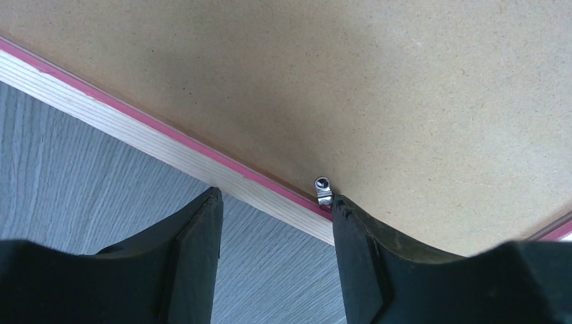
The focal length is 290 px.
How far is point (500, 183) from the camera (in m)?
0.142
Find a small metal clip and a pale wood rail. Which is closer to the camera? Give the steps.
Small metal clip: pixel (324, 191), depth ≈ 14.7 cm
Pale wood rail: pixel (135, 115), depth ≈ 12.7 cm
Comparison: 12.7 < 14.7
Closer: pale wood rail
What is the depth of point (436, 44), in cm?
10.9
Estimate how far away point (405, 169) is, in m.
0.141
